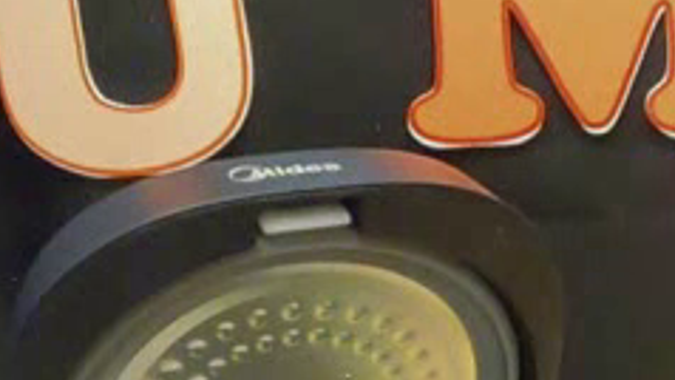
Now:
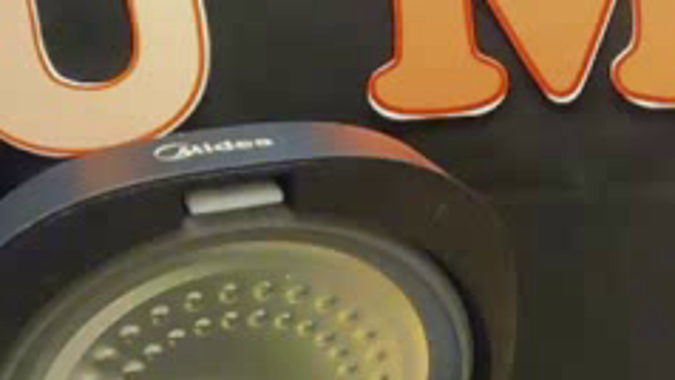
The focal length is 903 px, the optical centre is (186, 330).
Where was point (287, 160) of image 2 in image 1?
[356, 184]
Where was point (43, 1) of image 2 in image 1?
[89, 23]
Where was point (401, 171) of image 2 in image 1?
[462, 197]
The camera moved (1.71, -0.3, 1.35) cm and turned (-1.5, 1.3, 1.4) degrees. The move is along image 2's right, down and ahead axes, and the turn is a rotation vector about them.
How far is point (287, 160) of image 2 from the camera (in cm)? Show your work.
Same point in image 1: (356, 184)
Lens distortion: too large to triangulate
Depth by eye ~ 29.1 cm
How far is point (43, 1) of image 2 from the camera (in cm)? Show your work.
Same point in image 1: (89, 23)
Lens distortion: too large to triangulate
Depth by eye ~ 83.5 cm
